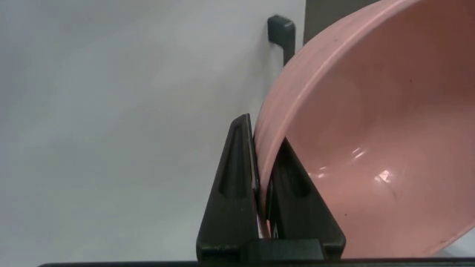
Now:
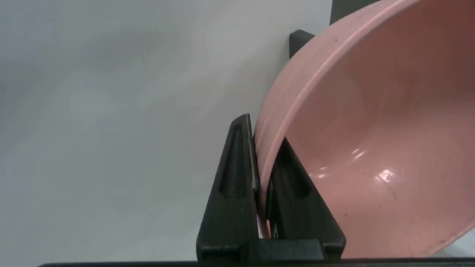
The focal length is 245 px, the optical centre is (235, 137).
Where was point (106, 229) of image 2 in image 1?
[108, 184]
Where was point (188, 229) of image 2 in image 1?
[182, 196]
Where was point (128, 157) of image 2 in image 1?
[130, 117]
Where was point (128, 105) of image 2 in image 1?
[131, 68]
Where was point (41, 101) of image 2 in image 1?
[60, 57]
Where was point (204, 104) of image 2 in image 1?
[196, 74]
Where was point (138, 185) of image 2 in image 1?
[137, 144]
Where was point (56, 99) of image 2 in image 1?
[72, 57]
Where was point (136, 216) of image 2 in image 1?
[135, 175]
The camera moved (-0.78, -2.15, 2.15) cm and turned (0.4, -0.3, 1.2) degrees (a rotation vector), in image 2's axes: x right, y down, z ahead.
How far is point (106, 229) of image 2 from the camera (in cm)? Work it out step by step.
Same point in image 1: (108, 184)
Lens distortion: small
Without the rotation = (108, 184) rotated by (-0.4, 0.3, -1.2) degrees = (110, 188)
Disparity in y = 188 − 229 = -41 px
Pixels from centre = 188 − 137 = 51 px
Depth = (focal length × move down − pixels from centre × move ahead) ÷ disparity = (245 × (-2.15) − 51 × 2.15) ÷ (-41) = (-526.75 − 109.65) ÷ (-41) = -636.4 ÷ (-41) = 15.5 cm
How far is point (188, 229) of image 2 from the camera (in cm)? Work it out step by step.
Same point in image 1: (182, 196)
Lens distortion: small
Without the rotation = (182, 196) rotated by (-0.4, 0.3, -1.2) degrees = (185, 199)
Disparity in y = 199 − 229 = -30 px
Pixels from centre = 199 − 137 = 62 px
Depth = (focal length × move down − pixels from centre × move ahead) ÷ disparity = (245 × (-2.15) − 62 × 2.15) ÷ (-30) = (-526.75 − 133.3) ÷ (-30) = -660.05 ÷ (-30) = 22.0 cm
